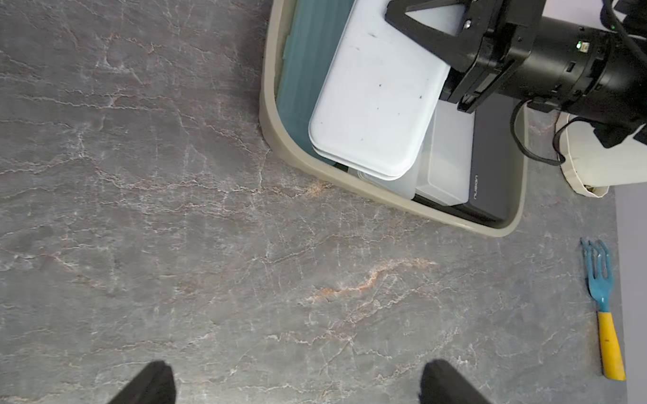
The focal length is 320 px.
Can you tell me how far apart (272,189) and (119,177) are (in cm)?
13.3

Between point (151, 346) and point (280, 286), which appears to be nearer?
point (151, 346)

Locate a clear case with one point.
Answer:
[446,153]

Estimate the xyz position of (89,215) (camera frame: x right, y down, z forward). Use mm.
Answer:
(-179, 10, 228)

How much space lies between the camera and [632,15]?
0.229 meters

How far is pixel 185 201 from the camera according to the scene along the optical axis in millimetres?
266

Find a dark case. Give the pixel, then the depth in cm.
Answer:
[489,181], 39.8 cm

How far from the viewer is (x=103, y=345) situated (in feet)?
0.736

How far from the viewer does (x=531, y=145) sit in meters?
0.570

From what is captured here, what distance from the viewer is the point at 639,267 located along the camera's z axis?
0.680 metres

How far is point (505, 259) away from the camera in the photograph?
492 millimetres

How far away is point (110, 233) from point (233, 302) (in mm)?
114

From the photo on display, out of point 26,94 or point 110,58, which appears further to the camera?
point 110,58

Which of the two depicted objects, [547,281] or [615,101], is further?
[547,281]

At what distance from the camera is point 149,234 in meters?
0.248

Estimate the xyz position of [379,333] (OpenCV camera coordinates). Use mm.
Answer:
(59, 133, 358)

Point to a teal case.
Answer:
(316, 39)

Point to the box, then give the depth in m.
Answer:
[269,113], 0.249 m

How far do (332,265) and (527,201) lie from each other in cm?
37.6

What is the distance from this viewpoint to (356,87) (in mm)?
258

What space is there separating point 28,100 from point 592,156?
0.760m

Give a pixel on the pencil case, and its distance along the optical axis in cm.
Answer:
[375,79], 25.7 cm
